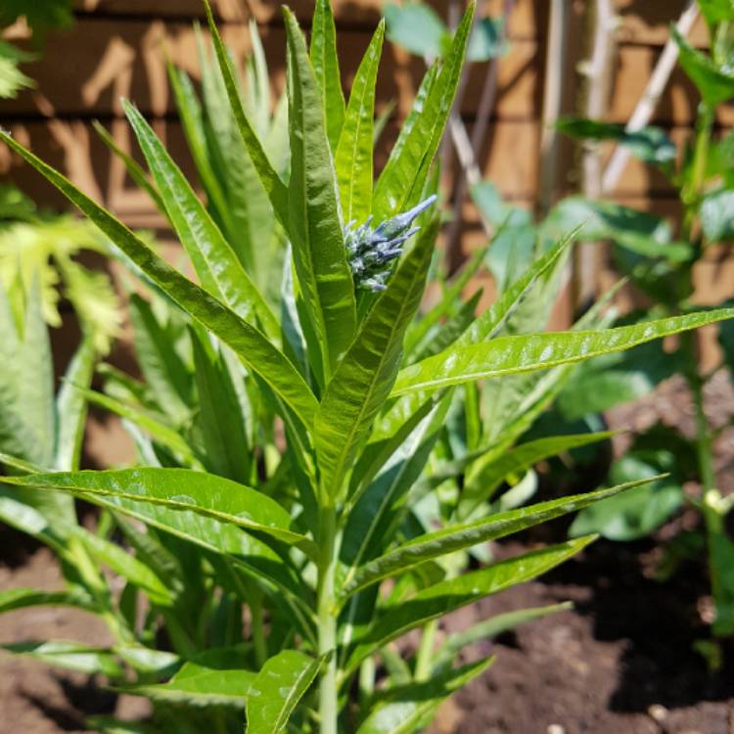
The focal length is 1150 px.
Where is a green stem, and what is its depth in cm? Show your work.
Position in the image: (698, 165)
Edge pixels: (685, 239), (708, 104)
Span in pixels = √((708 − 685)² + (239 − 104)²) = 137 px
Physical span ≈ 6.7 cm
Depth = focal length × physical span / span in pixels = 1150 × 6.7 / 137 = 56.2 cm
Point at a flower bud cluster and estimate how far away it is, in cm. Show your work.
Position in the image: (379, 246)
Edge pixels: (353, 275), (434, 194)
Span in pixels = √((434 − 353)² + (275 − 194)²) = 115 px
Physical span ≈ 3.2 cm
Depth = focal length × physical span / span in pixels = 1150 × 3.2 / 115 = 32.0 cm
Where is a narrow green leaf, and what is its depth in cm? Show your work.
Position in the image: (315, 210)
Edge pixels: (286, 8), (333, 369)
Span in pixels = √((333 − 286)² + (369 − 8)²) = 364 px
Physical span ≈ 9.6 cm
Depth = focal length × physical span / span in pixels = 1150 × 9.6 / 364 = 30.3 cm
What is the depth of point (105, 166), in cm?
68.3
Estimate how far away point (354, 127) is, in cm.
33.6
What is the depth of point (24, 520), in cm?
43.0
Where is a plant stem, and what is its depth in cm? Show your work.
Position in the image: (257, 628)
Edge pixels: (254, 590), (260, 666)
Span in pixels = √((260 − 254)² + (666 − 590)²) = 76 px
Physical span ≈ 2.8 cm
Depth = focal length × physical span / span in pixels = 1150 × 2.8 / 76 = 42.4 cm
